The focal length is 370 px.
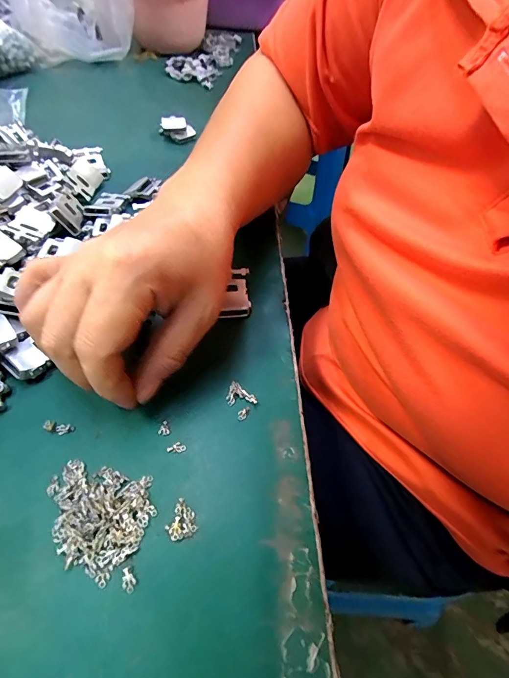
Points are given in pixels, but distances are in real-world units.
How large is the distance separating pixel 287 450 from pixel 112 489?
0.088 m

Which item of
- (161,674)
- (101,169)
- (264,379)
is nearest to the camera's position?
(161,674)

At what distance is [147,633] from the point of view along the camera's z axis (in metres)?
0.147

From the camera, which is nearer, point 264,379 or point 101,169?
point 264,379

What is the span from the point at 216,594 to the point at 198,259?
14.9 cm

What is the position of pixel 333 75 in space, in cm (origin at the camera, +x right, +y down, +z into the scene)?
(5.0, -17.0, 23.6)

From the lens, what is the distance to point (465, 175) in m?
0.172

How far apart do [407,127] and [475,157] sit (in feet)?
0.125

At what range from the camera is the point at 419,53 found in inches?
6.73

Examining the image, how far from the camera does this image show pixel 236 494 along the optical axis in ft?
0.592

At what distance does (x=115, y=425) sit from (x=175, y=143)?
31.9 centimetres

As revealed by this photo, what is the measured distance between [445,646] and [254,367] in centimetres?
87.7

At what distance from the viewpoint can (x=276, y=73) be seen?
258 mm

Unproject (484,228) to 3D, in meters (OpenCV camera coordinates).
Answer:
(0.103, -0.050, 0.165)

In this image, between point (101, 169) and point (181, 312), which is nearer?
point (181, 312)

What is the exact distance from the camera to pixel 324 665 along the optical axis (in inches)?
5.61

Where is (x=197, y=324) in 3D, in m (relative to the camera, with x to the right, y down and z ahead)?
(-0.029, -0.007, 0.188)

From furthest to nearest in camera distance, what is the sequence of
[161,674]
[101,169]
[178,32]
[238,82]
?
[178,32] → [101,169] → [238,82] → [161,674]

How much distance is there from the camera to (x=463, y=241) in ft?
0.559

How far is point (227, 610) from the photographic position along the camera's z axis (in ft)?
0.501

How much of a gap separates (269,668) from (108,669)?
0.200 ft

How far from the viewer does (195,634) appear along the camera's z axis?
0.486 ft

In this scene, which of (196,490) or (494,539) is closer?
(196,490)
